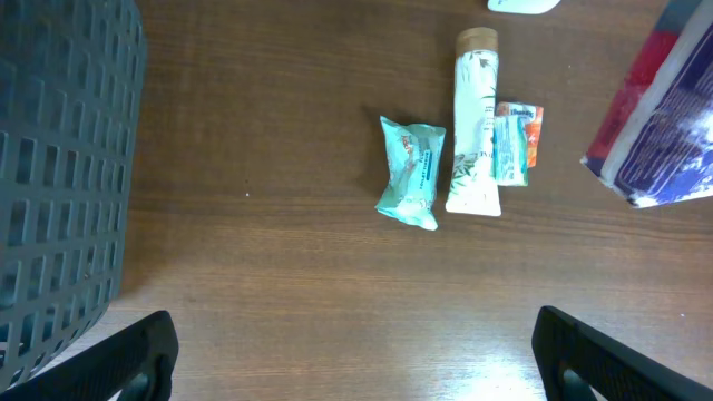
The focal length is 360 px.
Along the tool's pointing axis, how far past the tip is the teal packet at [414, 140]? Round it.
31 cm or so.

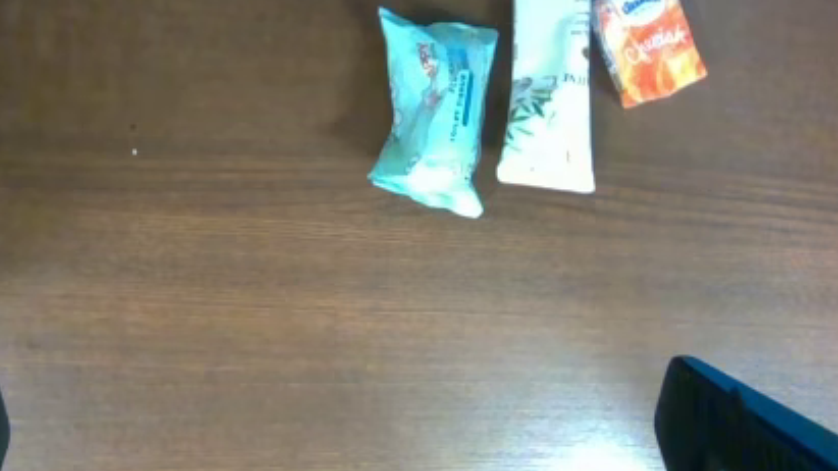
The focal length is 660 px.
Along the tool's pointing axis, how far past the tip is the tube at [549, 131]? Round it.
30 cm or so.

